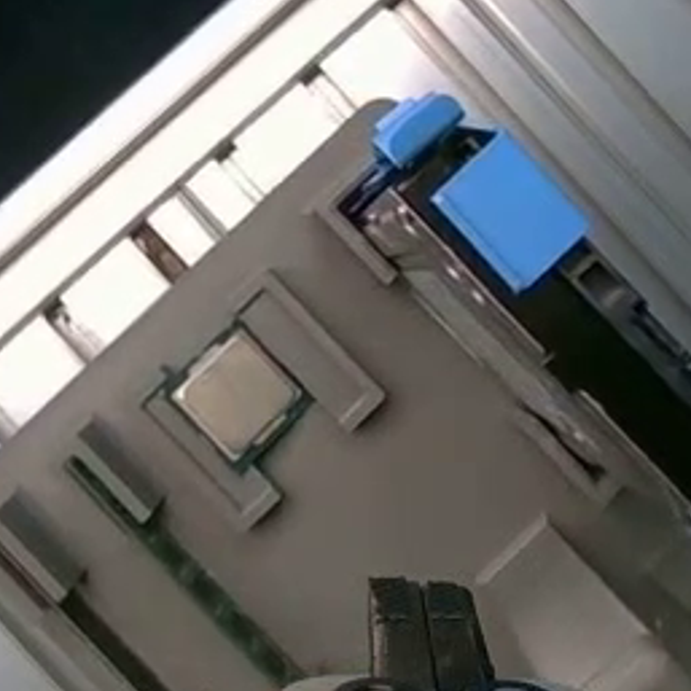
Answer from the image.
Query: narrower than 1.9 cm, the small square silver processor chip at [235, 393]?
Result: no
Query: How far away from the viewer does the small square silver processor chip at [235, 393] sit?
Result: The small square silver processor chip at [235, 393] sits about 347 mm away.
